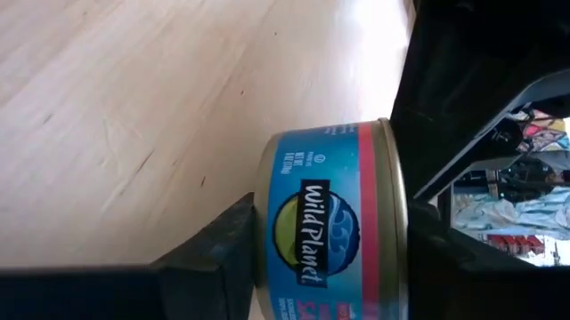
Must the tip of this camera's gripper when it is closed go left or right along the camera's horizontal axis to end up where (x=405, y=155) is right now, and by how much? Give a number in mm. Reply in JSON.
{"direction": "right", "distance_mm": 30}

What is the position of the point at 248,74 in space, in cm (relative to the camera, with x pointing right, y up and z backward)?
(-1.6, 4.0, -13.5)

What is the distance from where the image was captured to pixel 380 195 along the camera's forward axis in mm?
79

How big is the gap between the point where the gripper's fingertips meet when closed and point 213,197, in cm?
3.9

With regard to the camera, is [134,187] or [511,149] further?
[511,149]

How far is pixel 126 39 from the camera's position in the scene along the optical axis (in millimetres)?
91

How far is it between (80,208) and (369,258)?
7.9 cm

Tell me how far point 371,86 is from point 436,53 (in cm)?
17.5

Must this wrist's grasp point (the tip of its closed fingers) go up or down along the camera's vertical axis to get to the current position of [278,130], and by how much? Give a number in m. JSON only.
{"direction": "up", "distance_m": 0.034}

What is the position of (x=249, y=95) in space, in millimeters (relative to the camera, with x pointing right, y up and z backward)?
(-15, 30, -135)

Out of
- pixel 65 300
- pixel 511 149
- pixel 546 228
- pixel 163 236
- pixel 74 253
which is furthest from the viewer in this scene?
pixel 546 228

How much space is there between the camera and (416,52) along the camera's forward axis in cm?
9.8

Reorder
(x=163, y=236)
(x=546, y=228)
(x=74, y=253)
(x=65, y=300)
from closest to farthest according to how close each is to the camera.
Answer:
1. (x=65, y=300)
2. (x=74, y=253)
3. (x=163, y=236)
4. (x=546, y=228)

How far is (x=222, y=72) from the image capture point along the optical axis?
12.2 cm

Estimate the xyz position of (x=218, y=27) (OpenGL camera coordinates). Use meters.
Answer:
(-0.027, 0.056, -0.122)

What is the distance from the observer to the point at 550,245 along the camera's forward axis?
367.2 centimetres

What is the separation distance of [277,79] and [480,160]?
0.112 meters

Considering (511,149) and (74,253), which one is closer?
(74,253)

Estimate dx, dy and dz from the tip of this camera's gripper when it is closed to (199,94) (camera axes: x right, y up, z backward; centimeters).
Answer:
(-4.3, 4.4, -0.3)

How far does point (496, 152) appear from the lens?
0.145 m

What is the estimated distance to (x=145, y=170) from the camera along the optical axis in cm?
9.4

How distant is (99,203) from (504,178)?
12.100 feet

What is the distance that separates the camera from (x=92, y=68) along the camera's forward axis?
0.083m

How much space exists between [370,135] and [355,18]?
7.58 inches

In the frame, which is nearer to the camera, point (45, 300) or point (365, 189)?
point (45, 300)

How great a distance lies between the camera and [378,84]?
28.1 centimetres

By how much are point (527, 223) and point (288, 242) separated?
491.9cm
